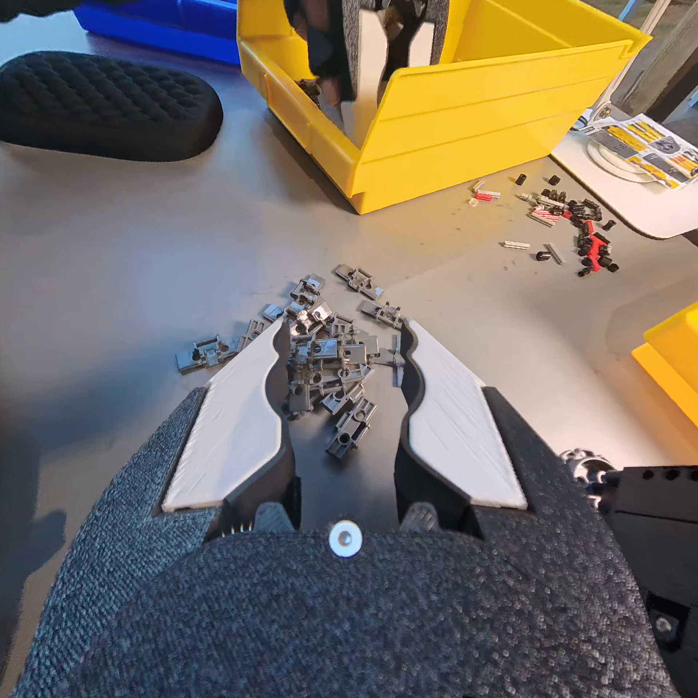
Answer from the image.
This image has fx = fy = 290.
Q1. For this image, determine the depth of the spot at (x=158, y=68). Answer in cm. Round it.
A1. 28

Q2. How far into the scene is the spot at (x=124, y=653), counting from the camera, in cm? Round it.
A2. 4

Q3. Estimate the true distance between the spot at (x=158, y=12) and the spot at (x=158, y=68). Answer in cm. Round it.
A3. 8

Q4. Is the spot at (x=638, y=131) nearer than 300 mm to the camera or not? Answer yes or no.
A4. no

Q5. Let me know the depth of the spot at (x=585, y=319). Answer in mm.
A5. 231

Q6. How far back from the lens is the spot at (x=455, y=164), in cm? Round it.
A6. 26

